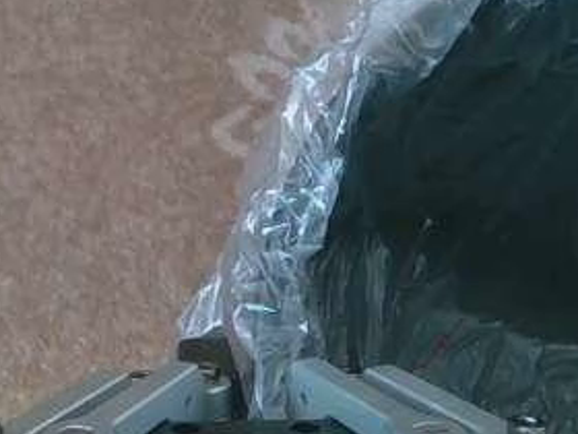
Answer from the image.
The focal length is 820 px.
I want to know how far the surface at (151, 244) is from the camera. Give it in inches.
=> 19.5 inches or so.
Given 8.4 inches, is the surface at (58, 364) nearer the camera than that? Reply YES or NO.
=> NO.
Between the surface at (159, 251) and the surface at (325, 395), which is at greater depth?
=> the surface at (159, 251)
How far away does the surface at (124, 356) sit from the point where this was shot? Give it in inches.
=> 18.2 inches, roughly.
